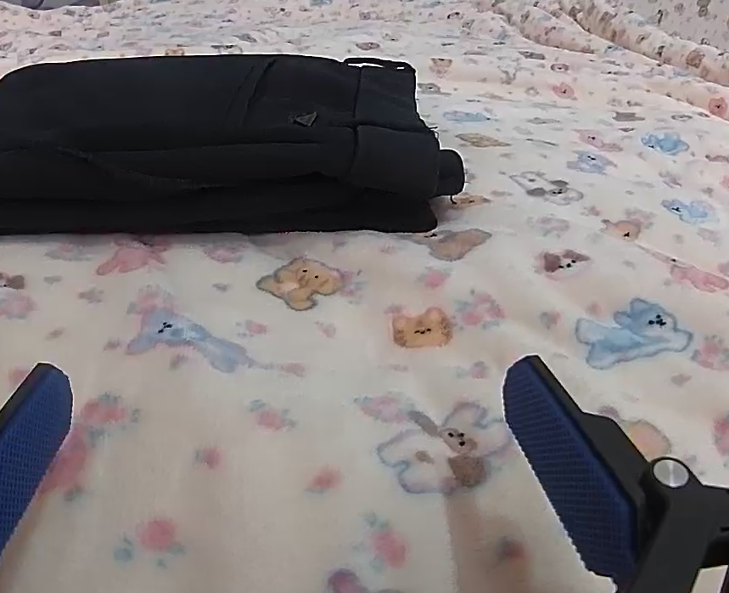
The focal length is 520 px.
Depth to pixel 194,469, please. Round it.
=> Estimated at 0.12m.
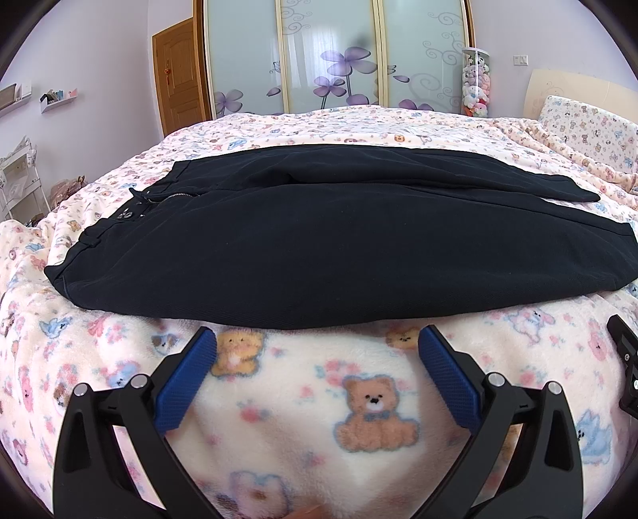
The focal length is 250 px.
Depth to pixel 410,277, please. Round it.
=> Estimated at 0.13m.
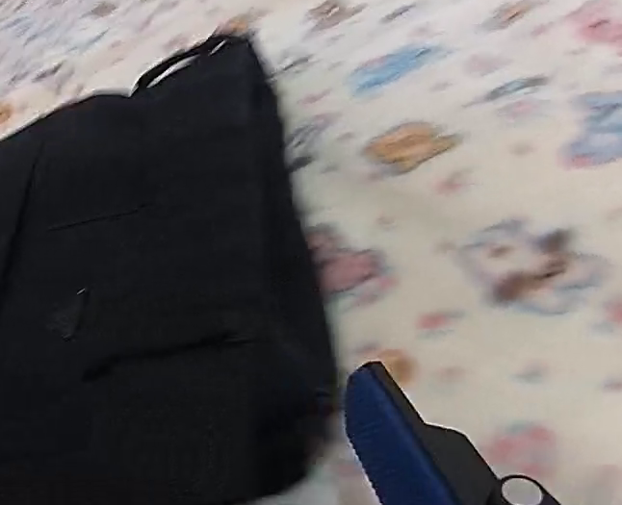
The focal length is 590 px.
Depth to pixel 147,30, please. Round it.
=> Estimated at 0.41m.
